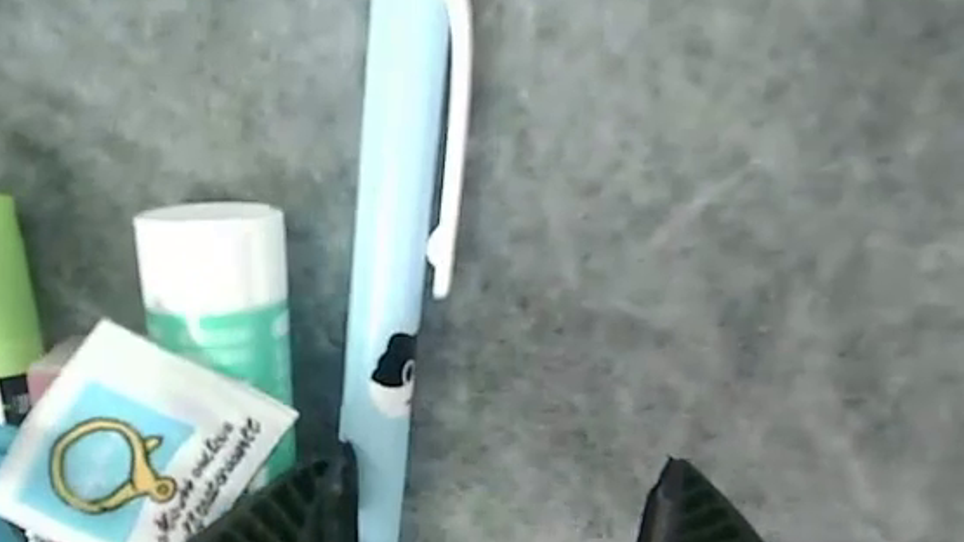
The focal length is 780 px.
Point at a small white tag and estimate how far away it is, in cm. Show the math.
Location: (143, 443)
Endpoints: (40, 401), (224, 509)
Size in the image = sqrt((224 - 40)^2 + (509 - 401)^2) = 213 px
Physical size: about 2.8 cm
Depth = focal length * physical size / size in the image = 780 * 2.8 / 213 = 10.3 cm
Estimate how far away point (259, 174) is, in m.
0.12
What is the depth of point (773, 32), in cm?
11.2
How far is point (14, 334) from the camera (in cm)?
11.2
